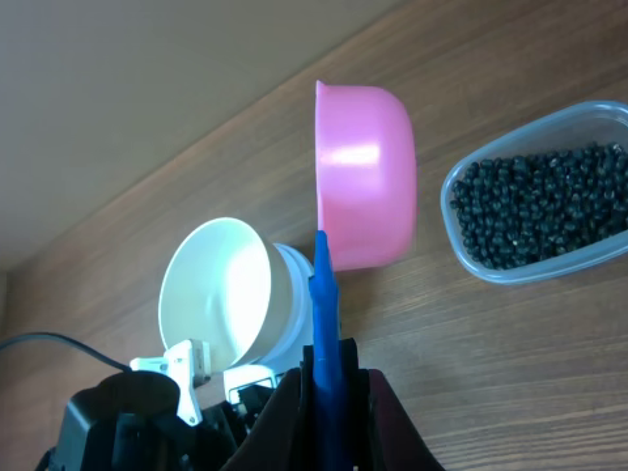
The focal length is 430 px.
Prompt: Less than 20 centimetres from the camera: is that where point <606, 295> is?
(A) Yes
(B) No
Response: B

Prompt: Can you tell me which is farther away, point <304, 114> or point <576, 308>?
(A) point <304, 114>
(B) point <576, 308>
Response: A

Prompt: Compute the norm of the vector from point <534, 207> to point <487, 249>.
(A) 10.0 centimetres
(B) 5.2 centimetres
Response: B

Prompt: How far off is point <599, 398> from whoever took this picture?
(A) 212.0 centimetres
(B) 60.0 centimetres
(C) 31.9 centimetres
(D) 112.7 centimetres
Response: C

